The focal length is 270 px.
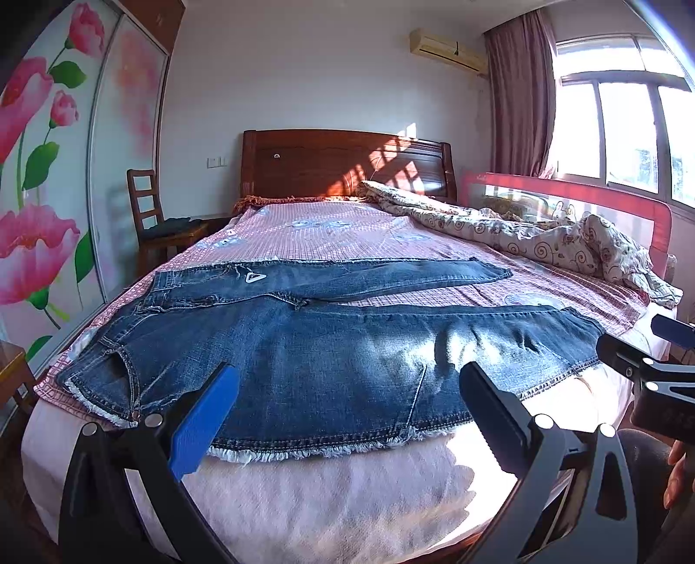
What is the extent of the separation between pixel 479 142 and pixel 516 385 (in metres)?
2.786

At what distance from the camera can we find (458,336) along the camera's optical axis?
1.028 ft

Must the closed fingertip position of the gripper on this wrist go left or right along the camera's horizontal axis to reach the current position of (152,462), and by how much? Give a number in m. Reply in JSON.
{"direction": "left", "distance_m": 0.050}

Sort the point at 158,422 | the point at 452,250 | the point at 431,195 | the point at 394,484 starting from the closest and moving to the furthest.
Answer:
the point at 158,422 < the point at 394,484 < the point at 452,250 < the point at 431,195

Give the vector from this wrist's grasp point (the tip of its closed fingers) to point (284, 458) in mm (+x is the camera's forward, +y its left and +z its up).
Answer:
(30, 44, -84)

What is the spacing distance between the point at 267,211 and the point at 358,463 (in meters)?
1.380

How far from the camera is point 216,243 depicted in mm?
783

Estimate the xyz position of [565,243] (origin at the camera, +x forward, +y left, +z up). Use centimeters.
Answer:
(62.2, -68.7, 15.1)

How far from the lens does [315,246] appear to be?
0.762 metres

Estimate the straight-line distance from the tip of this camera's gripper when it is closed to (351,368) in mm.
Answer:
134

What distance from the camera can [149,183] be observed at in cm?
132.8

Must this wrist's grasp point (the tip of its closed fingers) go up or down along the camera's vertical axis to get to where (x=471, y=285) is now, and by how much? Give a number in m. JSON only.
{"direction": "up", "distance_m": 0.047}

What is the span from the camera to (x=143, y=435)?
0.053 m

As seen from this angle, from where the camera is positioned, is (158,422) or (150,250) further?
(150,250)

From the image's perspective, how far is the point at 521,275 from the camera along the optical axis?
1.893ft

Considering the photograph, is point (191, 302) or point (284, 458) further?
point (191, 302)

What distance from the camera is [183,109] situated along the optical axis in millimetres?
1503

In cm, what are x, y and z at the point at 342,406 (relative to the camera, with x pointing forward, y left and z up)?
(21.0, 0.4, -9.7)

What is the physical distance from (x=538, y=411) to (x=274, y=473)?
0.243m

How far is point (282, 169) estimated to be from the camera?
1.844 metres

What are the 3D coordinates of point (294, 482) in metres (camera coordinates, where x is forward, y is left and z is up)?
(0.150, 0.037, -0.135)

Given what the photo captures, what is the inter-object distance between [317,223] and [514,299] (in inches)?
34.77

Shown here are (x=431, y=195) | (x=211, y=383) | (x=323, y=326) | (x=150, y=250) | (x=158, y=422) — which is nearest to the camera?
(x=158, y=422)

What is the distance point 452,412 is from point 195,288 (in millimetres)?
401

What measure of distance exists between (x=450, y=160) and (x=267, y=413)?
8.288 ft

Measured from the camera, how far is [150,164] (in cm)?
153.4

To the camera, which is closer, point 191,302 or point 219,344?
point 219,344
